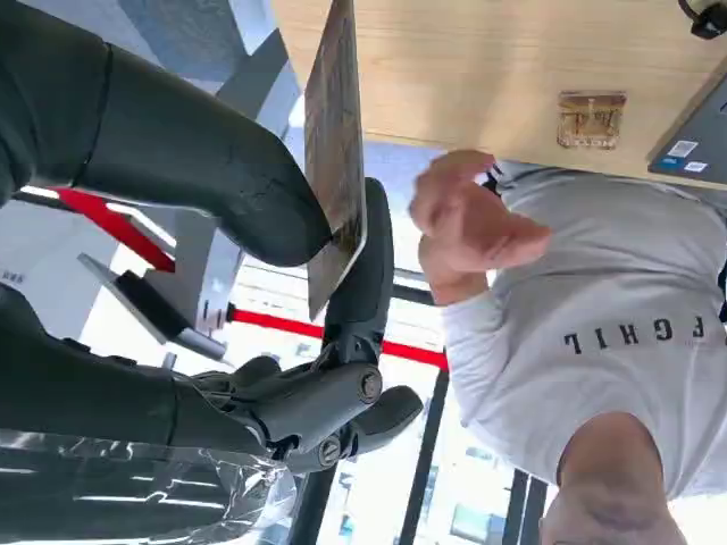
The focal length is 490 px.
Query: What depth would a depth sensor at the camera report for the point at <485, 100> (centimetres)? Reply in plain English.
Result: Seen from the camera, the point at <485, 100> lies at a depth of 50.6 centimetres.
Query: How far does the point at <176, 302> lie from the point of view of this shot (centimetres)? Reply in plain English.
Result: The z-distance from the camera to the point at <176, 302> is 114.0 centimetres.
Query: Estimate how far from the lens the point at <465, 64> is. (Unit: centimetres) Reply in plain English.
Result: The estimated depth of the point at <465, 64> from the camera is 46.2 centimetres.
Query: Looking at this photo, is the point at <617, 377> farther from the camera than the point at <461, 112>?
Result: yes
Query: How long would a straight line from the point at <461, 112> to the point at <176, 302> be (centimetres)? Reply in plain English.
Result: Straight-line distance, the point at <461, 112> to the point at <176, 302>: 85.3 centimetres.
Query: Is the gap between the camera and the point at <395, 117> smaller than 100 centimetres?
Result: yes
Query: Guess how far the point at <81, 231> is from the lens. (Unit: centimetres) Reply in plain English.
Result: The camera is separated from the point at <81, 231> by 293.2 centimetres.
